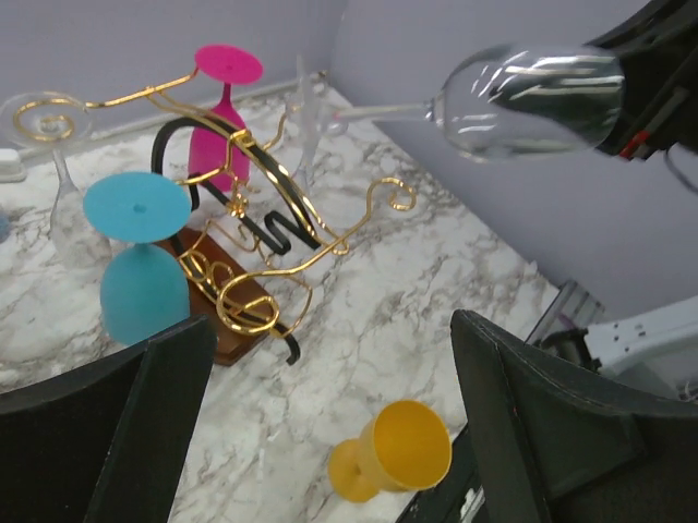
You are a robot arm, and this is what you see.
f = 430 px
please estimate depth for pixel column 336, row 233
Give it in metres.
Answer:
Relative to the camera, pixel column 336, row 233 sits at a depth of 0.751 metres.
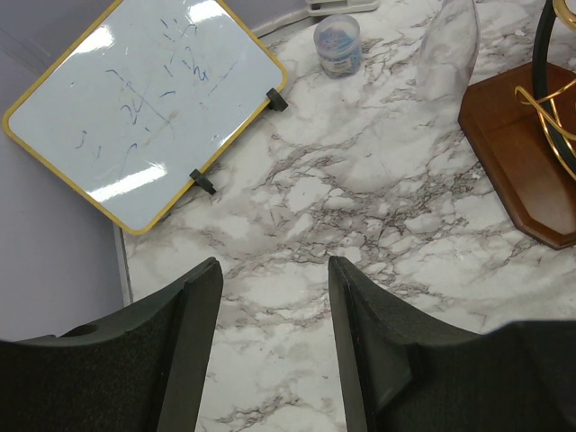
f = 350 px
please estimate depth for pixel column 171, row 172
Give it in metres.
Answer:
Relative to the camera, pixel column 171, row 172 sits at a depth of 0.455 metres.
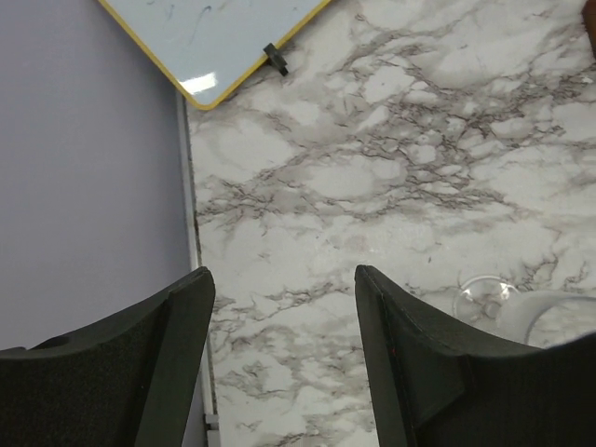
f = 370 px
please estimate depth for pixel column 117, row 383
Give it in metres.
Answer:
Relative to the camera, pixel column 117, row 383 sits at a depth of 0.071 metres.
